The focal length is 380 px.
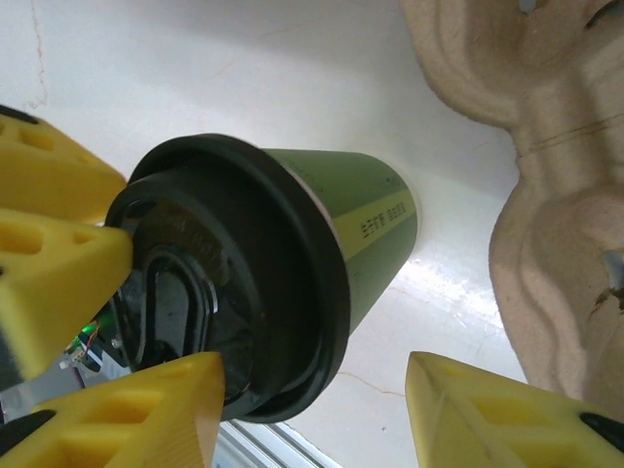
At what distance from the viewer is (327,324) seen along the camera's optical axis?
0.10 meters

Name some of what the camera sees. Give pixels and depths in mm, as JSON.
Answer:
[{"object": "black lid", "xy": [233, 292], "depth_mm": 93}]

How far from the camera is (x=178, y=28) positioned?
0.795 feet

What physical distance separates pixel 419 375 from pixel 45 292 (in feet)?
0.28

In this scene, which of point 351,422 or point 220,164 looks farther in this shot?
point 351,422

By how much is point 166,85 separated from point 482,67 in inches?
8.58

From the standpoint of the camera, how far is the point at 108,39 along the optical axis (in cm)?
28.3

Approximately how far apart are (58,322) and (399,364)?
0.17m

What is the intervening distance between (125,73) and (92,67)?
45mm

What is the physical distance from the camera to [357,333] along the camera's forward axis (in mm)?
225

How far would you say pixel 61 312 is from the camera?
9.2 cm

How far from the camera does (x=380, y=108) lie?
18.3cm

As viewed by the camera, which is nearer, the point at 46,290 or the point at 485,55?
the point at 46,290

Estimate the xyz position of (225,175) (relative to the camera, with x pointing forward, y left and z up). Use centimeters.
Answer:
(9.9, 2.2, 1.5)

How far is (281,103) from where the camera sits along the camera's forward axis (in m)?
0.21

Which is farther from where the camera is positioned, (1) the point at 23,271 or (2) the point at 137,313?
(2) the point at 137,313

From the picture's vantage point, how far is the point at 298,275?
0.10 m

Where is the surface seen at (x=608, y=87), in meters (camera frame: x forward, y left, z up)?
(0.094, -0.074, 0.036)
